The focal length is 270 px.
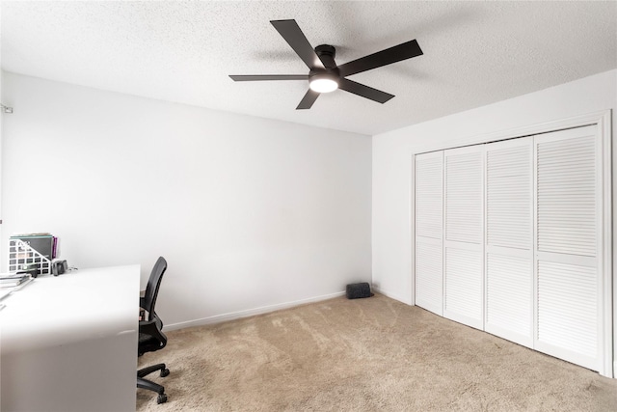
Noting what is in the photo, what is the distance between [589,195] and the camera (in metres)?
2.30

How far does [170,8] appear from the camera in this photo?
1519 millimetres

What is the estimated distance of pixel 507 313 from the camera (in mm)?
2818

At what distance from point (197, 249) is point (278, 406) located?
5.92 ft

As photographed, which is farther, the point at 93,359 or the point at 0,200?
the point at 0,200

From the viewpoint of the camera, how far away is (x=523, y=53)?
76.4 inches

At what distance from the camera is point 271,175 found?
352cm

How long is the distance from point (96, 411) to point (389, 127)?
3946 mm

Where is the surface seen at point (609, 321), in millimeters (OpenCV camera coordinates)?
(2401, 922, 2180)

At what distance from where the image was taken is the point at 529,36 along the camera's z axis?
1737 millimetres

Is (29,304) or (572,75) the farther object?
(572,75)

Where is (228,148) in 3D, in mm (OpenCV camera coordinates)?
(-951, -684, 3232)

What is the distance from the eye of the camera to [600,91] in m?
2.24

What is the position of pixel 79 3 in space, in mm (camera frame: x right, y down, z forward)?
(-1247, -1103, 1490)

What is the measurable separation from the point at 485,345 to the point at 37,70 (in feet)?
15.5

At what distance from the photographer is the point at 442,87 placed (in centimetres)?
251

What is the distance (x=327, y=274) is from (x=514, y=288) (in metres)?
2.17

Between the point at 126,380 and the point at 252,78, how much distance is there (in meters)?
1.73

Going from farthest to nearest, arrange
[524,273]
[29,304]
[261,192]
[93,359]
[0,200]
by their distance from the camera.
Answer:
[261,192] → [524,273] → [0,200] → [29,304] → [93,359]

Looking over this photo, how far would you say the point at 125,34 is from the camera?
1757 millimetres

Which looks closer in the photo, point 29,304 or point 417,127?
point 29,304

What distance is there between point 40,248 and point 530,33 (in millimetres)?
3773

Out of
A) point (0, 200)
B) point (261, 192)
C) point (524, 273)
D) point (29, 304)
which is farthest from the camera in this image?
point (261, 192)
